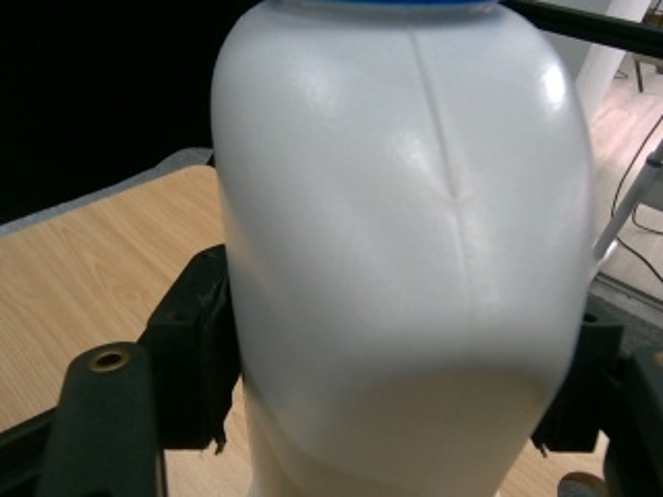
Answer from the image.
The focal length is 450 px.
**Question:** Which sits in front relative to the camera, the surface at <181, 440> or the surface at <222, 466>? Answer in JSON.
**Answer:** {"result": "surface at <181, 440>"}

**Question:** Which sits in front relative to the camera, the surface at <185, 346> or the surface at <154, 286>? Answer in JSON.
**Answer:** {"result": "surface at <185, 346>"}

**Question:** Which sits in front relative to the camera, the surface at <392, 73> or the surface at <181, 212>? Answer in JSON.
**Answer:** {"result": "surface at <392, 73>"}

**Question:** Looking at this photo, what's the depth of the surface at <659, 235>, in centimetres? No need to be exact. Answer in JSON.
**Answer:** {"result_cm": 169}

